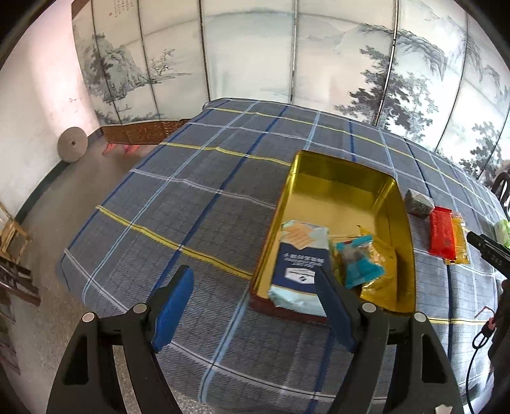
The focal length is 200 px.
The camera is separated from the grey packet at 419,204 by 25.1 centimetres.
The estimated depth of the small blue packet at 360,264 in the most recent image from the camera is 17.2 centimetres.
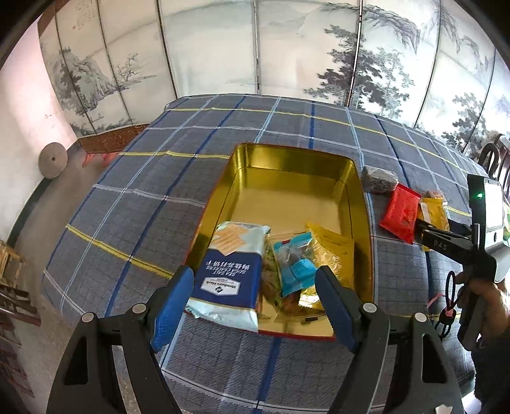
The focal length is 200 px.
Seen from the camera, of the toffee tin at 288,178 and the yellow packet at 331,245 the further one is the toffee tin.
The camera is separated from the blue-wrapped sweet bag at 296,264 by 16.5 centimetres.
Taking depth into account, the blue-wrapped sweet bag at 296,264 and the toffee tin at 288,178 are 16.4 centimetres apart.
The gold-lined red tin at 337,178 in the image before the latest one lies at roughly 30.6 centimetres from the camera.
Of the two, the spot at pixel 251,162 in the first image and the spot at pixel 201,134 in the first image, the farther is the spot at pixel 201,134 in the first image.
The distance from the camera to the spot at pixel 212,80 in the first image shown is 93.6 centimetres.
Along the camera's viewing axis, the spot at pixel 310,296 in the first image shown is 14.2 centimetres out.
